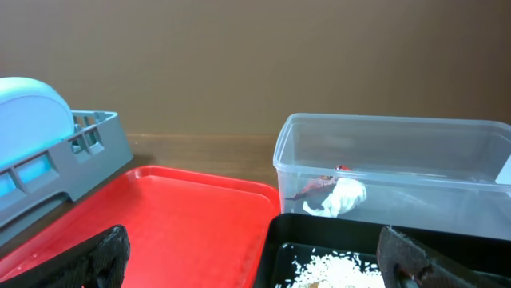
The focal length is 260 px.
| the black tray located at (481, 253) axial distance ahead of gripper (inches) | 5.1 |
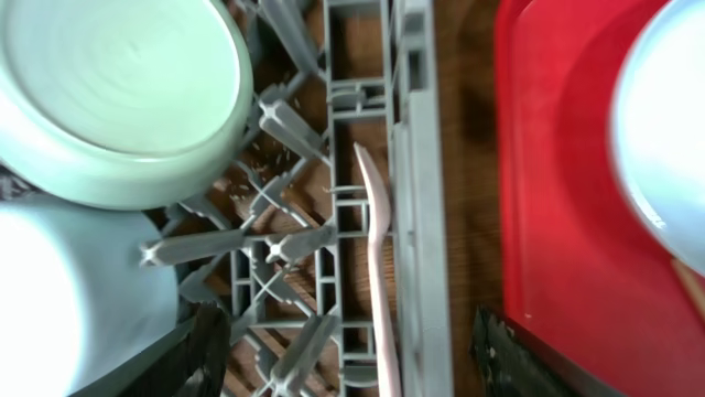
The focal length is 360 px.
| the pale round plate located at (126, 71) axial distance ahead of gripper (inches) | 2.9 |
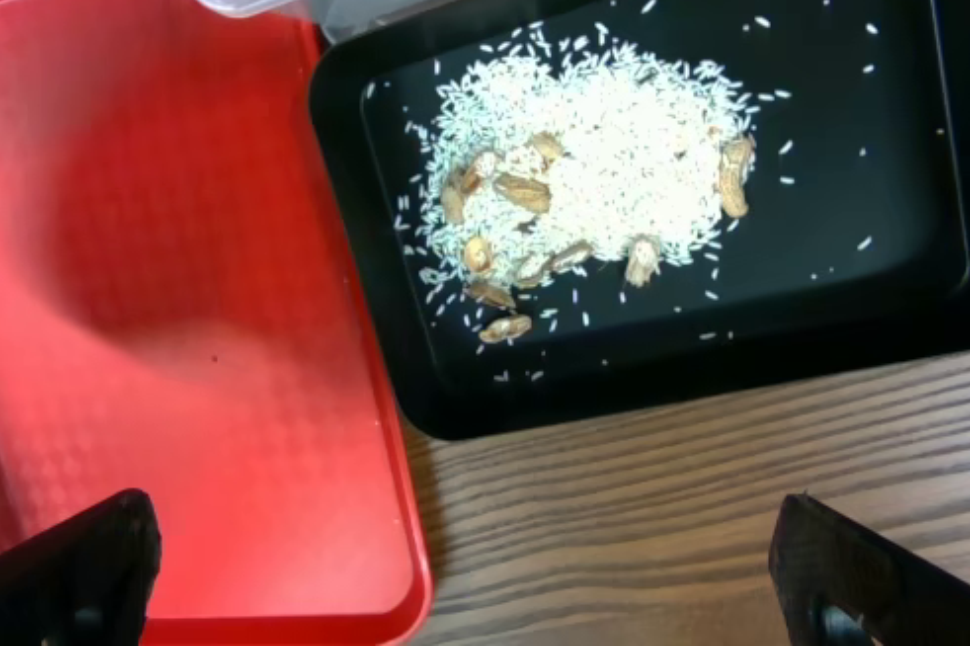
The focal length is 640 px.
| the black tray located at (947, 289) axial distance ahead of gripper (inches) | 7.3 |
